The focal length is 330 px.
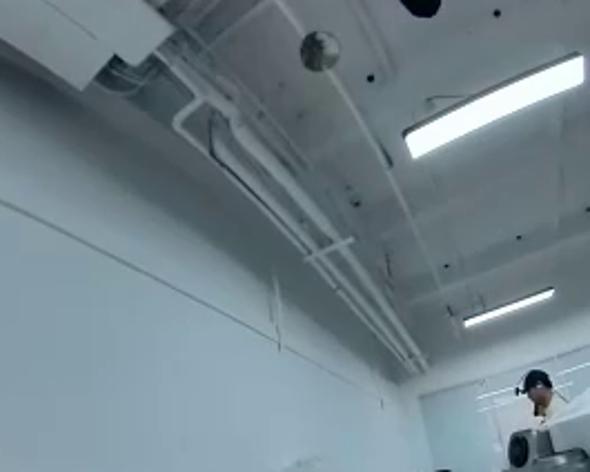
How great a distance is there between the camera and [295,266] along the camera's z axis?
3450mm

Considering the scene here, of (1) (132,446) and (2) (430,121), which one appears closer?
(1) (132,446)

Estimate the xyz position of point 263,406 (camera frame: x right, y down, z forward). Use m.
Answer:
(-0.165, 0.998, 1.811)

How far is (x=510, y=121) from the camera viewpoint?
325.1 cm

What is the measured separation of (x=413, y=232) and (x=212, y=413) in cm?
366.8

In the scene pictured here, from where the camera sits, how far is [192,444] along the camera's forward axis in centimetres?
120.2

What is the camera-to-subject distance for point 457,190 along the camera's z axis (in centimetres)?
393.6

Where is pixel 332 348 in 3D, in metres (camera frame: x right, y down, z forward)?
(0.405, 1.101, 3.274)

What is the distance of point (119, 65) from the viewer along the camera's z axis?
155.9 centimetres

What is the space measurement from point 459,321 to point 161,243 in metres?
4.940

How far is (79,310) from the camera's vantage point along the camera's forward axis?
43.07 inches

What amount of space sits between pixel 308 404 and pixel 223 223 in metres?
1.502

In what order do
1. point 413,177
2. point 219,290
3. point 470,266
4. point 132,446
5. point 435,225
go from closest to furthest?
point 132,446 < point 219,290 < point 413,177 < point 435,225 < point 470,266

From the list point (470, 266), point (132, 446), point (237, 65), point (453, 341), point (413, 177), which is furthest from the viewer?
point (453, 341)

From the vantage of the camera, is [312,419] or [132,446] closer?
[132,446]

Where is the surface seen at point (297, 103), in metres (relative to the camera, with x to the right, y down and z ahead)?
(0.034, -1.078, 2.865)

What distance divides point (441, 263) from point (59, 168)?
193.36 inches

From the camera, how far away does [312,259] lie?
2.696 metres

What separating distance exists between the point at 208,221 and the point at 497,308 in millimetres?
4088

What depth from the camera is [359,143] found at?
333.9cm

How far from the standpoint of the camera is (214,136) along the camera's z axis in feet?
6.289

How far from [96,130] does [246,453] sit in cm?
198.8

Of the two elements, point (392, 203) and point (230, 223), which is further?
point (392, 203)
